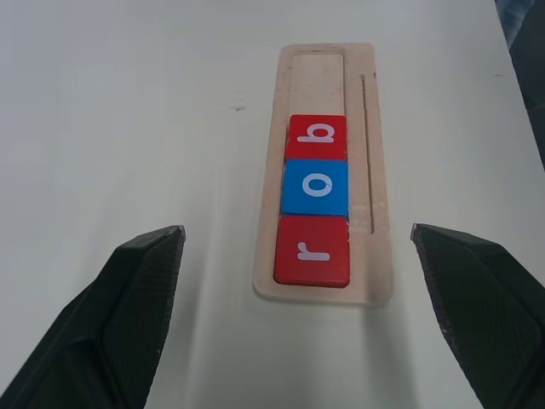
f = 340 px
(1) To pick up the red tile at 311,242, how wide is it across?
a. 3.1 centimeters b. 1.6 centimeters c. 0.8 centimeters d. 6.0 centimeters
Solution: a.
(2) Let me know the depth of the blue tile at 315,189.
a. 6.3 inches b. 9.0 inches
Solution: a.
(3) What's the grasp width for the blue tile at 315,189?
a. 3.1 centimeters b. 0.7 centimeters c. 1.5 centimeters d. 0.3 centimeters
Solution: a.
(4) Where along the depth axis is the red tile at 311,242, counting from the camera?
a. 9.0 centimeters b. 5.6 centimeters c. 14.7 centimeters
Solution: c.
